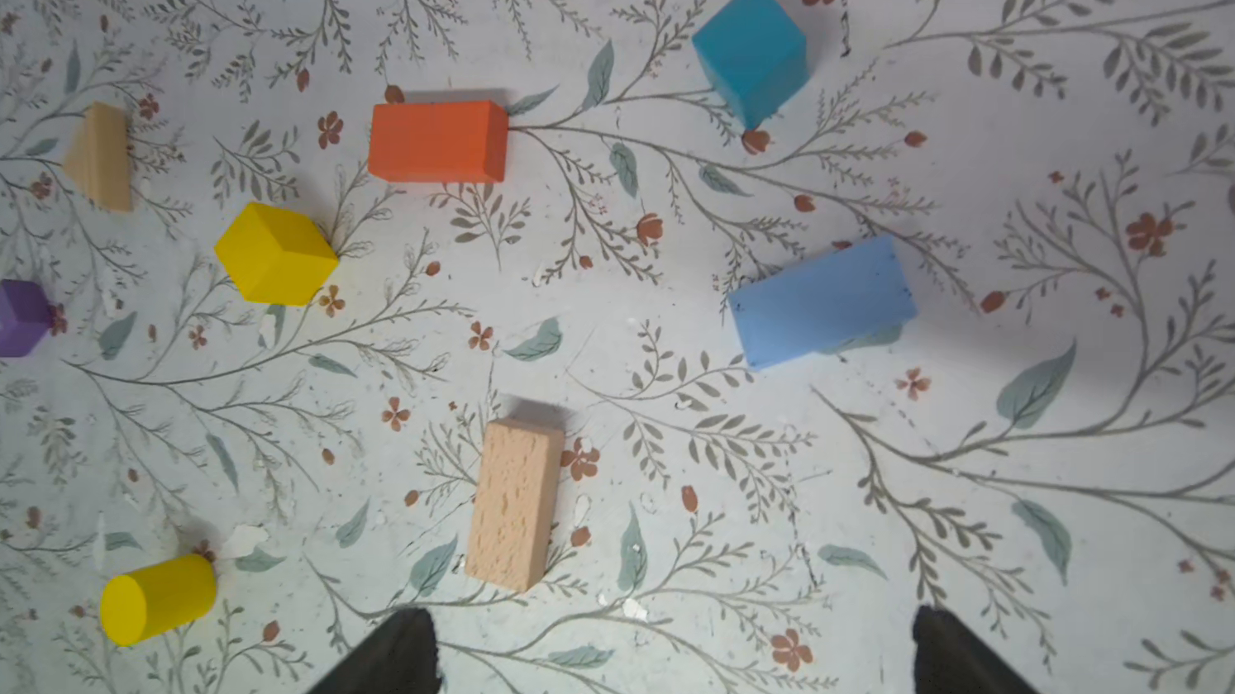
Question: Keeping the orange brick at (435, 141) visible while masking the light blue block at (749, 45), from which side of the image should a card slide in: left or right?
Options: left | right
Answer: right

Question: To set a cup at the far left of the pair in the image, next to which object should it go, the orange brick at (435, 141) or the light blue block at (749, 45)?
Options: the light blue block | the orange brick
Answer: the orange brick

